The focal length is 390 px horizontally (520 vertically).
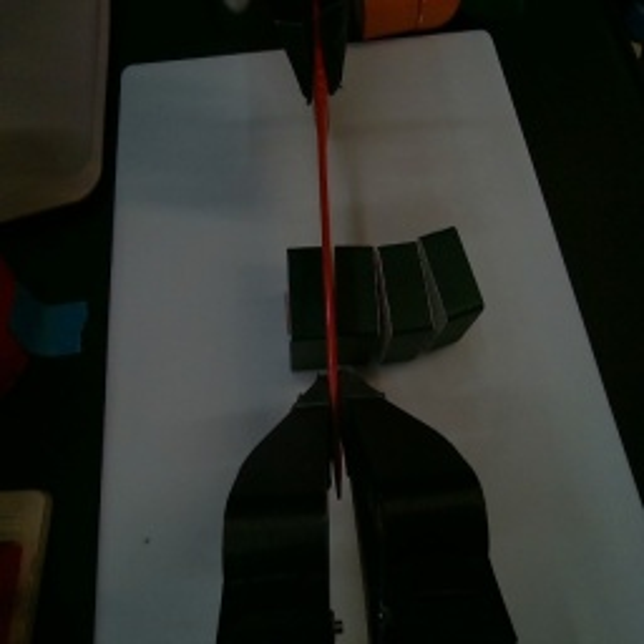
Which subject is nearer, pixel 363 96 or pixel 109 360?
pixel 109 360

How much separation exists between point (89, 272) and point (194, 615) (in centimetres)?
16.0

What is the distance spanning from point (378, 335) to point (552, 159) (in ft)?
0.59

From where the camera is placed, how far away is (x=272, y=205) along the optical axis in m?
0.25

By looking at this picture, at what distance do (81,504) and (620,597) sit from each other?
0.902ft

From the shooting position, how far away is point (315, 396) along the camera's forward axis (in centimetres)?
11.3

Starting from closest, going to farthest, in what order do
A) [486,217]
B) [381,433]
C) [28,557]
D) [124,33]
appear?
[381,433] → [28,557] → [486,217] → [124,33]

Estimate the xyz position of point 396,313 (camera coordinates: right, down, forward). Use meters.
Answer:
(0.036, -0.006, 0.190)

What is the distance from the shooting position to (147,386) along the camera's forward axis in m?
0.22

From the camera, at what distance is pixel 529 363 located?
22.5 cm

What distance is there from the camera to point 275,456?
0.09m

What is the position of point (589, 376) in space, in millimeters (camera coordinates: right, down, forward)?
(156, 21, 224)

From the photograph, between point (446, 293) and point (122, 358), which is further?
point (122, 358)

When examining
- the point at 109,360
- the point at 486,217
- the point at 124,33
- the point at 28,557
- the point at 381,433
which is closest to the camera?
the point at 381,433

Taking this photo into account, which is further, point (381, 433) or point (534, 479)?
point (534, 479)

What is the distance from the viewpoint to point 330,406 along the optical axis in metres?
0.12

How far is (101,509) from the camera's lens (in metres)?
0.20

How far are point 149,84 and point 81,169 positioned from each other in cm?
6.7

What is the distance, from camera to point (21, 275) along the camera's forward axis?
0.23m

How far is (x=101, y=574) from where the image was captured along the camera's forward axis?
0.19 metres

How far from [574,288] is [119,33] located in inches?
13.70

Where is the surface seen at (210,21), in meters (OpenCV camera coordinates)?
(-0.086, -0.177, 0.294)

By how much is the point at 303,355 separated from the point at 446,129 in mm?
170
